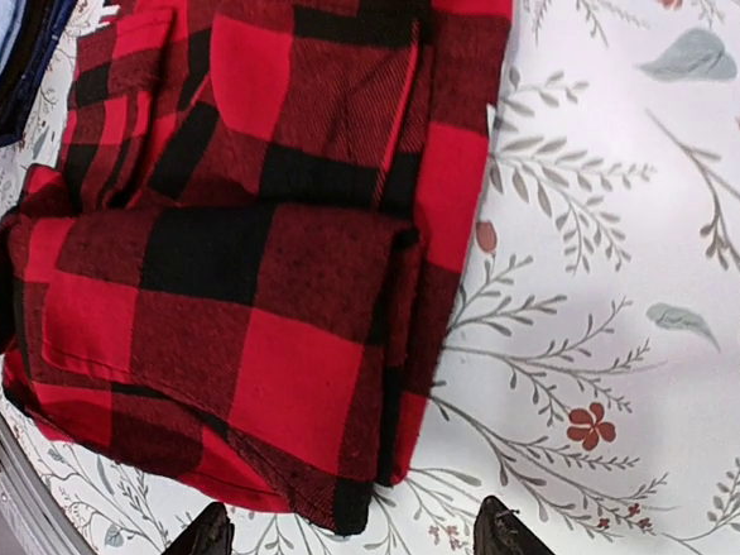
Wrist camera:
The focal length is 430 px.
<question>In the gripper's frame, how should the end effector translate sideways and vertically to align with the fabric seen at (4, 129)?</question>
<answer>You'd move 296 millimetres to the left and 106 millimetres up.</answer>
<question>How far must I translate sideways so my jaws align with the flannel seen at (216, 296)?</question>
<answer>From here, 39 millimetres to the left.</answer>
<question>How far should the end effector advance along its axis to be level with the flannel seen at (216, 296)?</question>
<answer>47 millimetres more.</answer>
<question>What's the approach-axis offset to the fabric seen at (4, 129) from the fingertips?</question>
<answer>The fabric seen at (4, 129) is 246 millimetres ahead.</answer>
